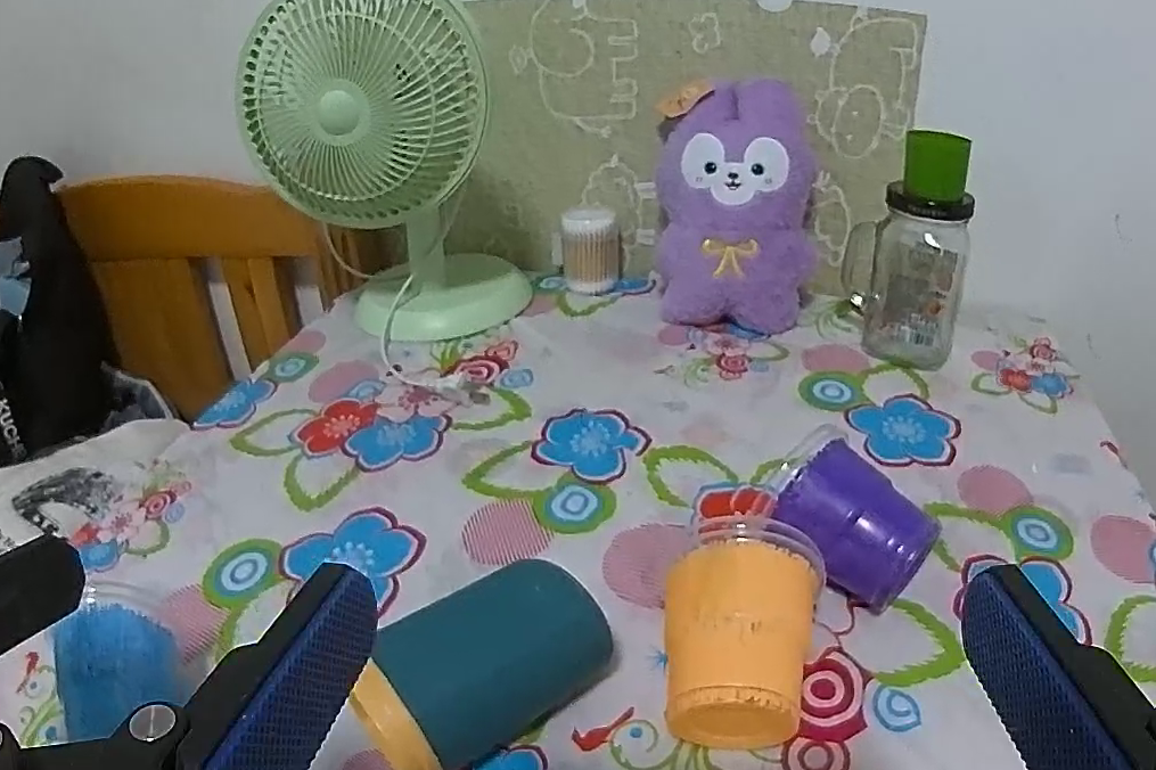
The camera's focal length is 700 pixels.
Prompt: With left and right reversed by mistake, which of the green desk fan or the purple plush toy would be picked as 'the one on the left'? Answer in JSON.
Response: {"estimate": "the purple plush toy"}

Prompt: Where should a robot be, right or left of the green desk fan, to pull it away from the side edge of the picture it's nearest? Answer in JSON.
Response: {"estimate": "right"}

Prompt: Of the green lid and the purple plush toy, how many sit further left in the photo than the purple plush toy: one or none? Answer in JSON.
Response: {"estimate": "none"}

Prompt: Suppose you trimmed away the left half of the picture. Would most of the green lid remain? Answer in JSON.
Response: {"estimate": "yes"}

